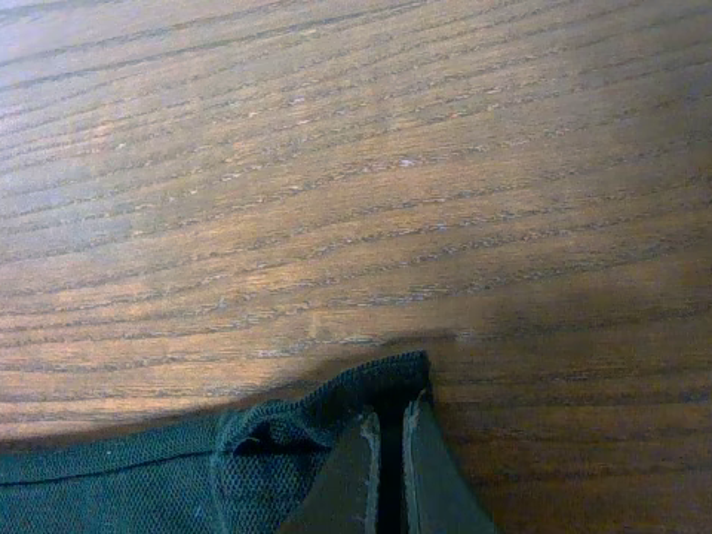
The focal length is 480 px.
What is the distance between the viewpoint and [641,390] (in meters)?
0.086

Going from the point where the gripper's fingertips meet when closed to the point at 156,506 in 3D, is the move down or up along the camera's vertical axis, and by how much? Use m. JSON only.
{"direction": "down", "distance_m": 0.023}

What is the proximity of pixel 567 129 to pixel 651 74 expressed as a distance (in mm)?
22

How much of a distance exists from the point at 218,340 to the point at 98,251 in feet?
0.172

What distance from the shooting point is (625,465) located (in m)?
0.084

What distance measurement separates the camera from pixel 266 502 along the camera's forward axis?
10.7 centimetres

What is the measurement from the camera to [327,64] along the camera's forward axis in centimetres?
13.4

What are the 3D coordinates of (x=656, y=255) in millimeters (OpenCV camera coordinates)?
(60, -2, 91)

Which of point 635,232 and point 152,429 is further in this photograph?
point 152,429

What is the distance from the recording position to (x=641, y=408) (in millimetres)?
86

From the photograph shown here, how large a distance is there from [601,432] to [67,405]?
133 millimetres

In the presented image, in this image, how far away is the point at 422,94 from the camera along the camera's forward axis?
120mm

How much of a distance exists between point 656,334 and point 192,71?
0.146 metres

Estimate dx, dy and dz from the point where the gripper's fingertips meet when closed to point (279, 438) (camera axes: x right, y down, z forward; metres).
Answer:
(-0.024, 0.004, 0.015)

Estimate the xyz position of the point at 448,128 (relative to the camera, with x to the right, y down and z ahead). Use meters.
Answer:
(0.023, -0.034, 0.115)

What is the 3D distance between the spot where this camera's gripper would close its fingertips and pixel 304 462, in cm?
2.3

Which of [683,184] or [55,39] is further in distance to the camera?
[55,39]

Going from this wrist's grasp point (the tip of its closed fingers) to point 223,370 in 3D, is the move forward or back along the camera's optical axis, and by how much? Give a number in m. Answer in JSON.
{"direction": "forward", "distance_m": 0.026}

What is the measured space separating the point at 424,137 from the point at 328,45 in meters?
0.043

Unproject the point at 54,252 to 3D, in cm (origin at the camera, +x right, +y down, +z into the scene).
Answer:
(-9.1, -0.4, 15.3)

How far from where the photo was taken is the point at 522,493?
0.090 metres

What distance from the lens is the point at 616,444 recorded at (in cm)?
8.6

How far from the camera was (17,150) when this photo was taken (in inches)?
6.81

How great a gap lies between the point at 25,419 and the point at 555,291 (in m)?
0.144

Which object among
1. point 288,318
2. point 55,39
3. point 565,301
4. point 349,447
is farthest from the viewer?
point 55,39

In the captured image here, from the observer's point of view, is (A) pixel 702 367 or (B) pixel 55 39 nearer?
(A) pixel 702 367

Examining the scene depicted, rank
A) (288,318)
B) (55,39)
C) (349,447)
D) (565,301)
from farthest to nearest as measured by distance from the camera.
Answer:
(55,39)
(288,318)
(565,301)
(349,447)
